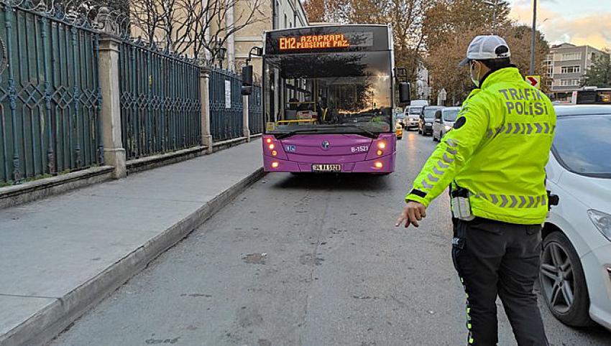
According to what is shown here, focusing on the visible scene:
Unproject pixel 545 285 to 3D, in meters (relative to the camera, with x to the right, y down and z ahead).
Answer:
(2.00, 0.93, 4.04)

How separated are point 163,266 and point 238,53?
28922 millimetres

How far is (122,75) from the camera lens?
10023 mm

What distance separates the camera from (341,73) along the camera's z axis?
382 inches

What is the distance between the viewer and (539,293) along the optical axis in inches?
171

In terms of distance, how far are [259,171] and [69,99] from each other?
15.8 feet

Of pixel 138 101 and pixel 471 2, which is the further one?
pixel 471 2

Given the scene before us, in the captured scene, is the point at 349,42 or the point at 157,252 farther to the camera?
the point at 349,42

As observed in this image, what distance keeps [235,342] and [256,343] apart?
0.51 ft

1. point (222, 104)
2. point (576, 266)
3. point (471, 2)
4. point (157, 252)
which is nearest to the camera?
point (576, 266)

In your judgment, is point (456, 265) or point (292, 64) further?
point (292, 64)

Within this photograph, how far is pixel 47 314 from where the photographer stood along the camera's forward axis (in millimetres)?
3500

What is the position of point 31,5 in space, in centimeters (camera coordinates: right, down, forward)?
(-432, -265, 767)

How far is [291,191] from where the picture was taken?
32.7 ft

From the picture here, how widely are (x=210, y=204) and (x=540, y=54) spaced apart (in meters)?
44.4

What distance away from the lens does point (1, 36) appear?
6.76 m

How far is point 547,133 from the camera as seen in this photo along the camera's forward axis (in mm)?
2639

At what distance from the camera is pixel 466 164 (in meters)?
2.69

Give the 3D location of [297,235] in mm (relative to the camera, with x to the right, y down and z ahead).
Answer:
(-109, 822, 6422)

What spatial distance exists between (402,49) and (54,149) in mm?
47060

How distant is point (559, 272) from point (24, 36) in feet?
24.9

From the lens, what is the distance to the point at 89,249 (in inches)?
196

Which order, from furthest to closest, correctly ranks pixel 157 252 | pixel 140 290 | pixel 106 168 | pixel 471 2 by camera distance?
pixel 471 2
pixel 106 168
pixel 157 252
pixel 140 290
